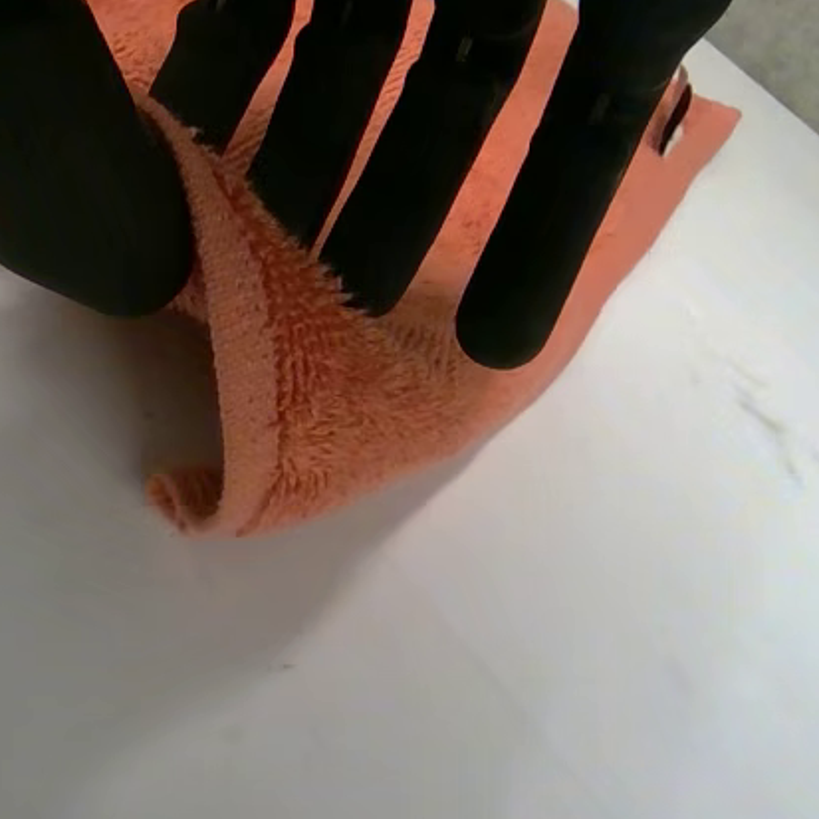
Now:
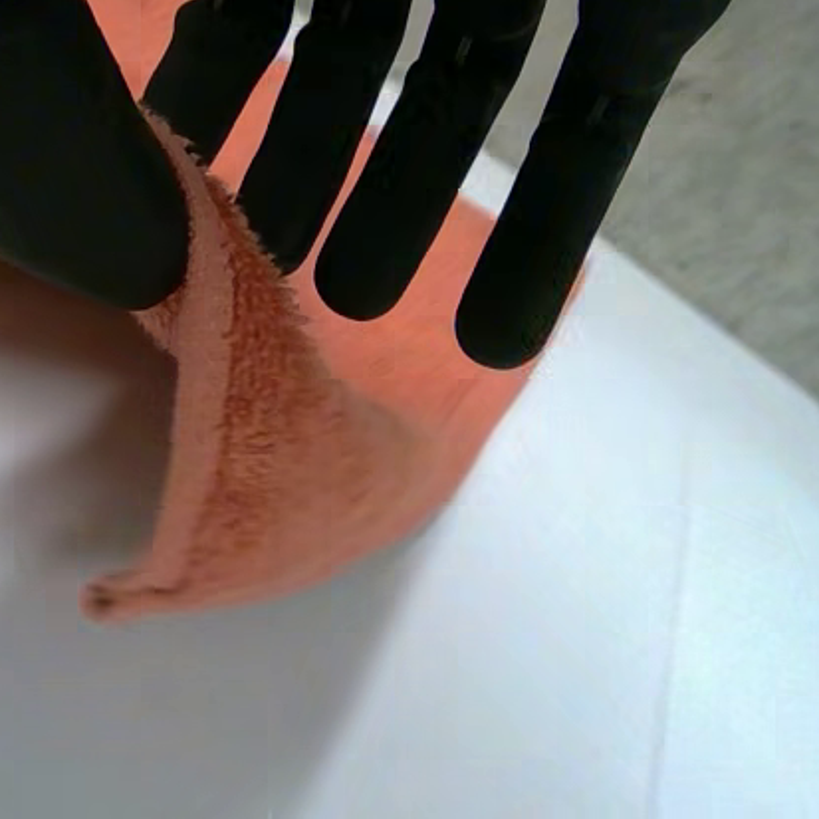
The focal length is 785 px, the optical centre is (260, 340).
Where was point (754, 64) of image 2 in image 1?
out of view
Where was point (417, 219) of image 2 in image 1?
moved
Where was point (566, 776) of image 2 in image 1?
out of view
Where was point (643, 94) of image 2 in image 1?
on the gripper
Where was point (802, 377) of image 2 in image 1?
out of view
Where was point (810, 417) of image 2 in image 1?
out of view
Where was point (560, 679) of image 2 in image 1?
out of view
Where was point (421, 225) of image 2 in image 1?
moved
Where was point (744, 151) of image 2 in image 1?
out of view
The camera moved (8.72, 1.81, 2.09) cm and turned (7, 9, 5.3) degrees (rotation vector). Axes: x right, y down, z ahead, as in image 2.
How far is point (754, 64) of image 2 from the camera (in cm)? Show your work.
Same point in image 1: out of view, so can't triangulate
Depth ≈ 44.5 cm
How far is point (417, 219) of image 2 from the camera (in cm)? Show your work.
Same point in image 1: it moved, so can't triangulate
Depth ≈ 13.0 cm
